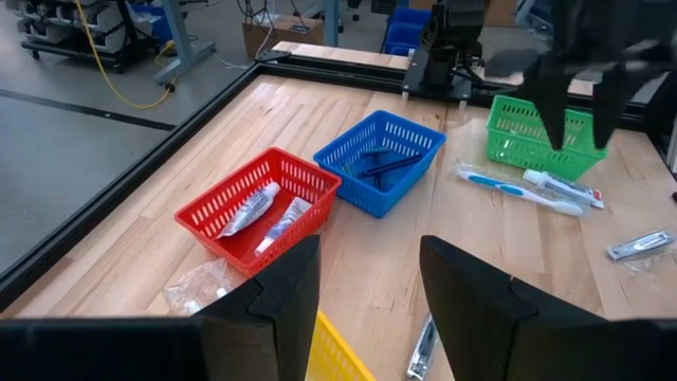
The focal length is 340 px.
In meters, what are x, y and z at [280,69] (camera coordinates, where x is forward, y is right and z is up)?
(0.696, -0.123, 0.253)

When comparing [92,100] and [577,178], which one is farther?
[92,100]

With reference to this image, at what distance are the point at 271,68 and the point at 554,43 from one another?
52.2cm

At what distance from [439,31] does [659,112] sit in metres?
0.38

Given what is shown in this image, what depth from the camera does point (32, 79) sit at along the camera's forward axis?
8.025 ft

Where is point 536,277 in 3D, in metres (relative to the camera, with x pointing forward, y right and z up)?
(0.363, 0.208, -0.090)

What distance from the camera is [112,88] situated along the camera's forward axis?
2.37m

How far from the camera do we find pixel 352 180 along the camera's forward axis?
1.284ft

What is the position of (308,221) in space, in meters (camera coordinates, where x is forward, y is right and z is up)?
(0.373, -0.036, -0.031)

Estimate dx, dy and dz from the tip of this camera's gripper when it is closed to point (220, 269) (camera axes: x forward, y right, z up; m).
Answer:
(0.166, -0.108, -0.042)

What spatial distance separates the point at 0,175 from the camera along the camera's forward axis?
5.630 feet

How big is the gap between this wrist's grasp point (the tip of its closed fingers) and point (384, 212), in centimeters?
30.3

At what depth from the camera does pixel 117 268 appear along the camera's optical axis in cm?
36.4

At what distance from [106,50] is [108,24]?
6.75 inches

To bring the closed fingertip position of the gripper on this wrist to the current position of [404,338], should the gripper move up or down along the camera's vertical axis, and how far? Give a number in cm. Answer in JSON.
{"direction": "down", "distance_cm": 11.4}

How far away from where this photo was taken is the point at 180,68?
101.17 inches

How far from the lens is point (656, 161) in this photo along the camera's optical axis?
0.52 metres

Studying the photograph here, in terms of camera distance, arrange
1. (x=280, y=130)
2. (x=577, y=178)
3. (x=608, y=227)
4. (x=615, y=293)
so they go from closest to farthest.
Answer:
(x=615, y=293)
(x=608, y=227)
(x=577, y=178)
(x=280, y=130)

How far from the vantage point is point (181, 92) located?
92.81 inches

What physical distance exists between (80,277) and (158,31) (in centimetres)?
305.3

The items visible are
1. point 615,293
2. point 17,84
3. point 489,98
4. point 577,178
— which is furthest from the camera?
point 17,84

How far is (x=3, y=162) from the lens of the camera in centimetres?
178.5

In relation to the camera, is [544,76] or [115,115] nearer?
[544,76]

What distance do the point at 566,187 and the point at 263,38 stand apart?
8.475ft

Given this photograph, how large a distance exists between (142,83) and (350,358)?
2.78 meters

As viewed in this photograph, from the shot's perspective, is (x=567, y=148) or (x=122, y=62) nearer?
(x=567, y=148)

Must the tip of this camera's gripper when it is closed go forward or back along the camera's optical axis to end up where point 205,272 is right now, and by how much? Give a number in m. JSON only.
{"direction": "forward", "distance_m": 0.161}
